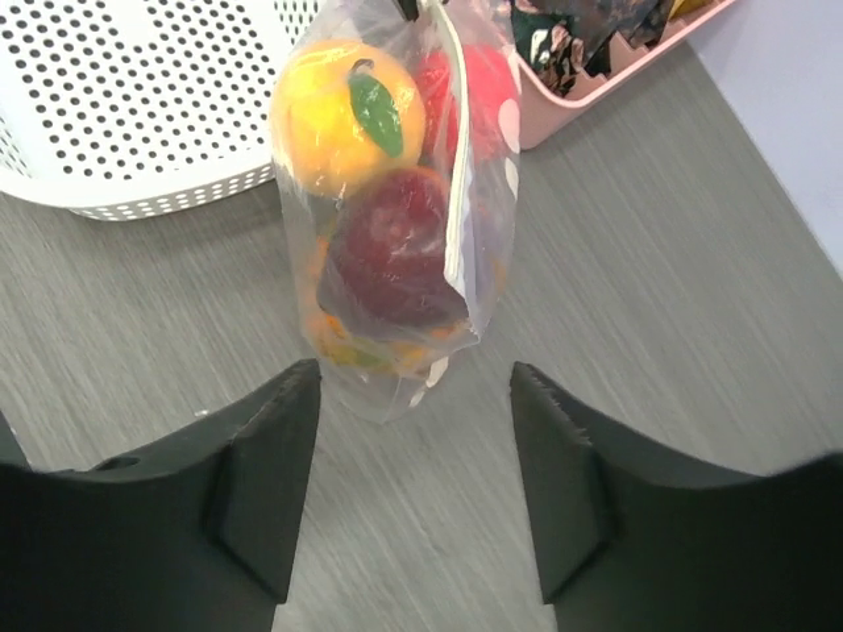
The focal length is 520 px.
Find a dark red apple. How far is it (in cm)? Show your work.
Position in the image: (385, 286)
Edges: (373, 182), (396, 334)
Apparent size = sqrt((396 - 373)**2 + (334 - 182)**2) = 154 px
Real size ~ 6.9 cm
Distance = focal length * real size / apparent size = 520 * 6.9 / 154 = 23.3 cm
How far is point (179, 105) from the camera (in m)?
0.374
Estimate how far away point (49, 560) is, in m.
0.049
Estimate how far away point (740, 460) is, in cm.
45.0
